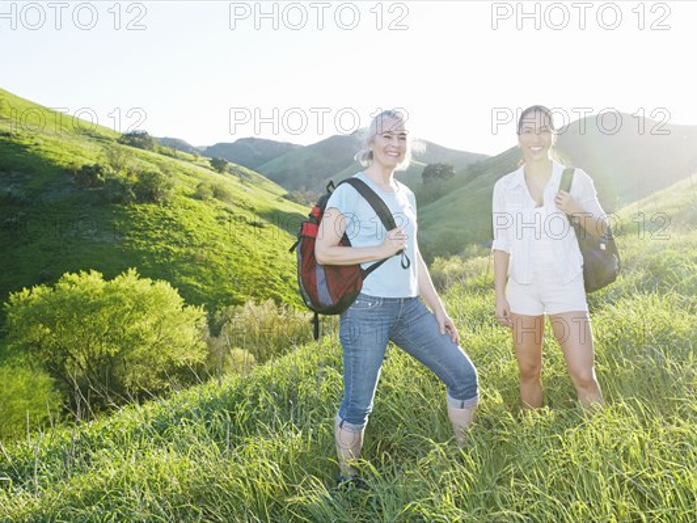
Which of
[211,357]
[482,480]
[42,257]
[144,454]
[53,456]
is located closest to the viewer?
[482,480]

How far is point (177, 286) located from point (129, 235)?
11.3 m

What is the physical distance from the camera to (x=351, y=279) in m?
2.96

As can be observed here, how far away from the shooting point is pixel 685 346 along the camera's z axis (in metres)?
3.92

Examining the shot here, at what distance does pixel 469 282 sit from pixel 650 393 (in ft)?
22.9

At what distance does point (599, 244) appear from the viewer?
3216mm

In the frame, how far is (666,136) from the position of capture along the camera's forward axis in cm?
7102

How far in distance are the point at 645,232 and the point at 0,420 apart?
93.4 feet

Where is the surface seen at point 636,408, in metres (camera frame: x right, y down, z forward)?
(1.79, 0.91, 3.29)

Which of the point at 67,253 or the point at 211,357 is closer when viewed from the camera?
the point at 211,357

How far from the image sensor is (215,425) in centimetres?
479

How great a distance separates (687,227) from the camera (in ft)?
36.8

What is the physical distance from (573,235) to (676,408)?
1.11m

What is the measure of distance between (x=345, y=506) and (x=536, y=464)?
41.2 inches

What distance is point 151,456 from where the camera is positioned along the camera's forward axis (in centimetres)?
387

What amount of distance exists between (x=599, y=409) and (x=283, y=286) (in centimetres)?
5468

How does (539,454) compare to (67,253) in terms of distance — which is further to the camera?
(67,253)

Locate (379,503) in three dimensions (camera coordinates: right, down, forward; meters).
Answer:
(0.17, 1.37, 3.01)

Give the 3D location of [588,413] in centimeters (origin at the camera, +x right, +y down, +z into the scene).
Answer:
(139, 88, 306)

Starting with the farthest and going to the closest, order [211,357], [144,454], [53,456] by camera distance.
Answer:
[211,357], [53,456], [144,454]

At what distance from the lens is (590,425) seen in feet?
8.92

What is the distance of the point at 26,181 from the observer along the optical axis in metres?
65.6

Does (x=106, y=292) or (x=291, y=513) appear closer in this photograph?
(x=291, y=513)
